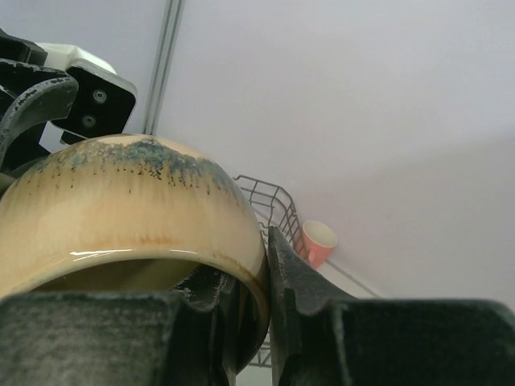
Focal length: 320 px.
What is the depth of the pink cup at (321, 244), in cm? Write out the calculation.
Real span ≈ 9.1 cm
Edges: (316, 221), (325, 261)
Apparent span = √((325 - 316)² + (261 - 221)²) = 41 px
Depth = focal length · real span / apparent span = 320 · 9.1 / 41 = 71.0 cm
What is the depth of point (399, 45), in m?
0.584
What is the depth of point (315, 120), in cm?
71.0
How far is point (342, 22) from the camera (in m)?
0.622
